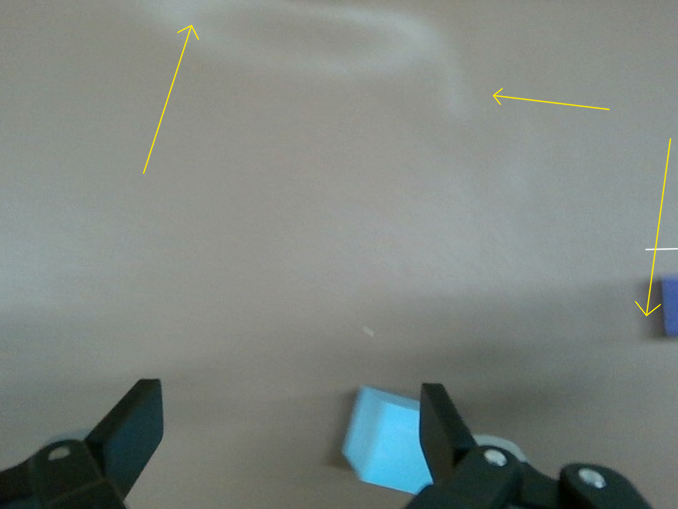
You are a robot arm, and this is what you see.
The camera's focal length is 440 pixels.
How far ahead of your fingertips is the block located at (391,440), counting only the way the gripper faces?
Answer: I'd say 159 millimeters.
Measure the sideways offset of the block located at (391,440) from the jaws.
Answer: Close to 64 millimeters to the right.
